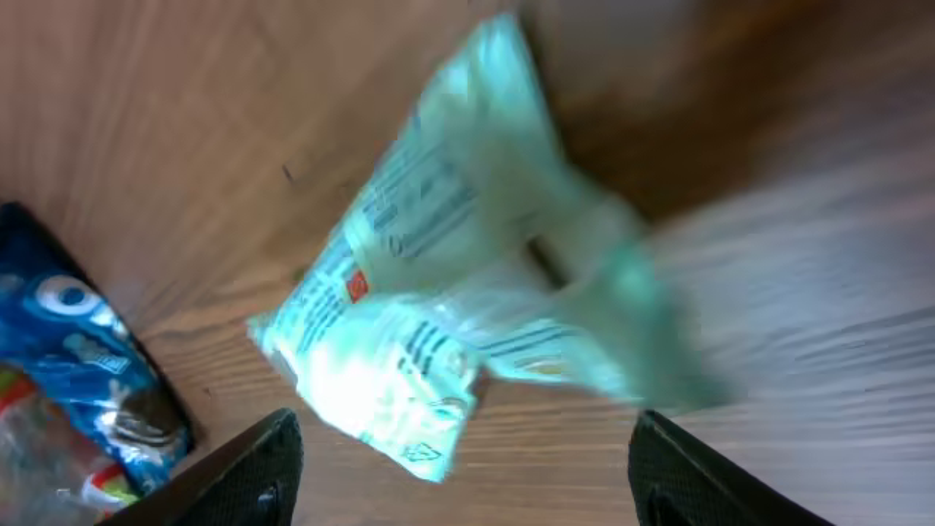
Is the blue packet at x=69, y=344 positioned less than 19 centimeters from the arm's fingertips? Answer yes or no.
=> no
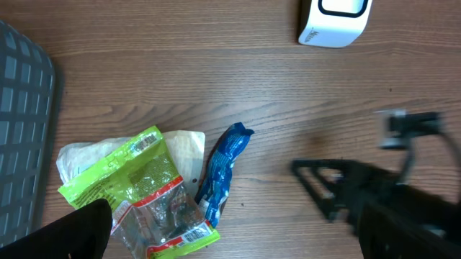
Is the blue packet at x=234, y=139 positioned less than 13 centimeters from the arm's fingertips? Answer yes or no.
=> no
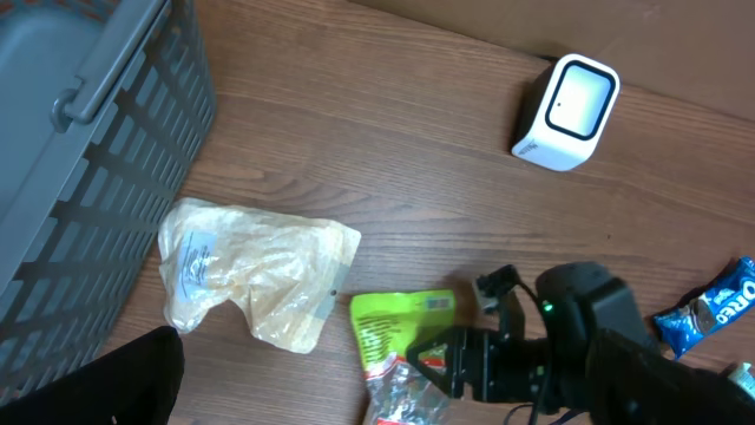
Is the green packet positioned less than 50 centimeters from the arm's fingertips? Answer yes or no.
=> yes
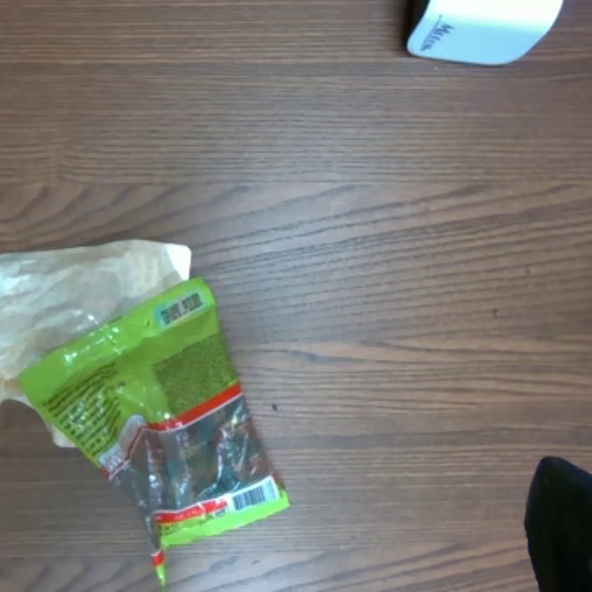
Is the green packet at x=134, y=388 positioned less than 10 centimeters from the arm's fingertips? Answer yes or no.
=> no
